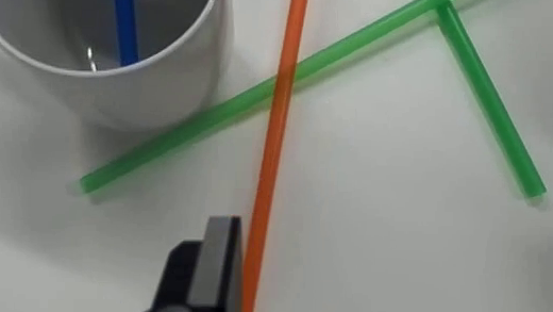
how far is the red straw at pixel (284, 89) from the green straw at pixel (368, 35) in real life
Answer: Roughly 4.8 cm
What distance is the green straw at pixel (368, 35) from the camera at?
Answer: Roughly 34.8 cm
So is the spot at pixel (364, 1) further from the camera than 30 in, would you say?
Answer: Nope
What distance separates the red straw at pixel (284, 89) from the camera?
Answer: Roughly 34.3 cm
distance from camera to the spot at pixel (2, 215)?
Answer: Roughly 33.7 cm
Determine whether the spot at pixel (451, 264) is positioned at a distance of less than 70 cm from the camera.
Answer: Yep
